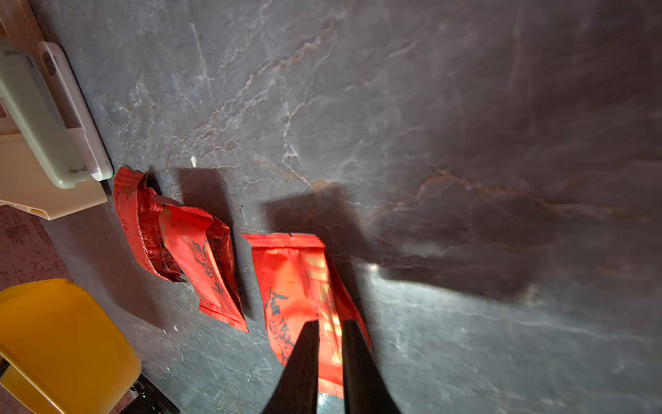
Operator: From this vantage point, how far off is the spot at (x=153, y=359), in cm? Format: JSON
Robot: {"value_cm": 42.2}
Operator: Compared with the spot at (x=92, y=185), is the spot at (x=72, y=155) closer to the camera? Format: JSON
Robot: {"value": true}
Operator: How much further from the camera does the spot at (x=85, y=377) appear to be than the spot at (x=140, y=59), in cm? Format: JSON
Robot: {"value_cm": 8.0}
Operator: the depth at the spot at (x=527, y=268), in cm? Format: JSON
Robot: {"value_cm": 7.6}
Operator: Report the depth value at the spot at (x=182, y=143). Give it in cm. Format: JSON
Robot: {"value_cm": 15.1}
Operator: How far do you reckon the spot at (x=153, y=359) is from the spot at (x=182, y=143), in cm? Format: JSON
Robot: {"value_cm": 46.3}
